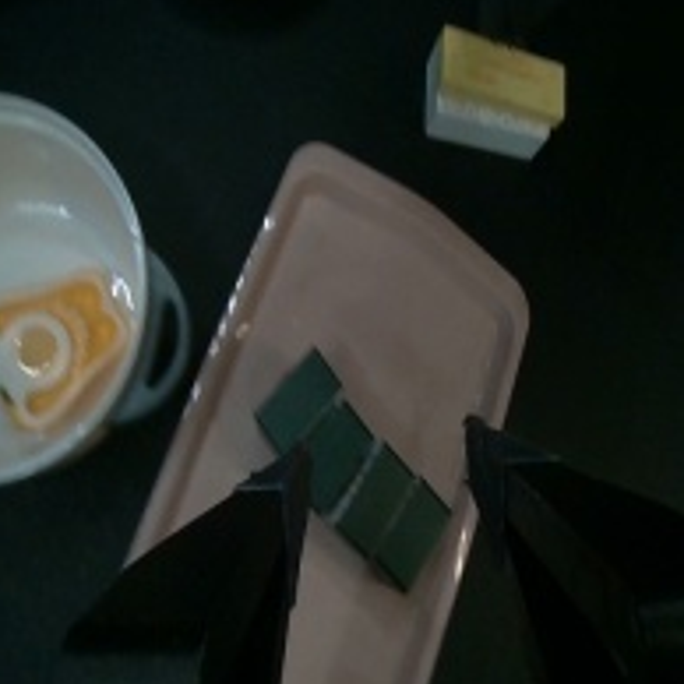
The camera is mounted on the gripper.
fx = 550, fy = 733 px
Depth of the round white bowl at (29, 287) from the viewer? The photo places the round white bowl at (29, 287) at a depth of 0.259 m.
Order the roll at (347, 477) and the small pale yellow block at (498, 82) by distance to the camera: which is closest? Looking at the roll at (347, 477) and the small pale yellow block at (498, 82), what sits nearer the lens is the roll.
Point (608, 618) and point (664, 414): which is further from the camera? Of point (608, 618) and point (664, 414), the one sitting further away is point (664, 414).
